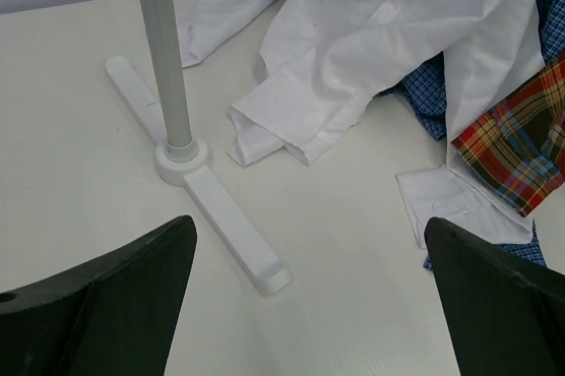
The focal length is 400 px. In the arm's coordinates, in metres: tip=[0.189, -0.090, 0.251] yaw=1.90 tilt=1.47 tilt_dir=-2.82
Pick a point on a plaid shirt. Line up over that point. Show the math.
Plaid shirt: pixel (523, 146)
Spot straight below the gripper: (293, 352)
Gap right in the picture ≈ 0.249 m
Gap up in the picture ≈ 0.211 m
Picture right, in the arm's axes = (cos(yaw), sin(yaw)) = (cos(1.90), sin(1.90)) = (-0.323, 0.946)
Picture up, in the arm's axes = (-sin(yaw), cos(yaw)) = (-0.946, -0.323)
Move = gap right × picture right + gap up × picture up = 0.249 × (-0.323, 0.946) + 0.211 × (-0.946, -0.323) = (-0.280, 0.167) m
Goal = tip + move = (0.189, -0.090) + (-0.280, 0.167) = (-0.091, 0.077) m
Distance to move = √((-0.280)² + 0.167²) = 0.326 m
Lined up to begin with (within 0.02 m)? 0.326 ≥ 0.02, so no
